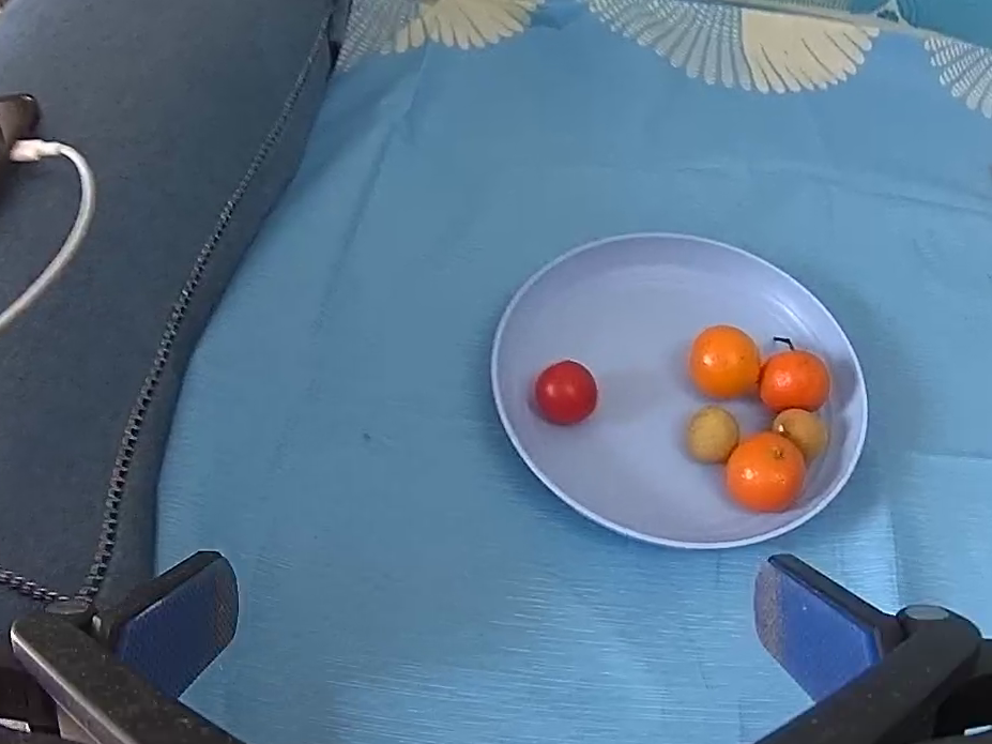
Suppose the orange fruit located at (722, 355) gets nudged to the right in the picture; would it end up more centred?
No.
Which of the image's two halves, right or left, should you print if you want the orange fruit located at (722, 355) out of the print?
Left.
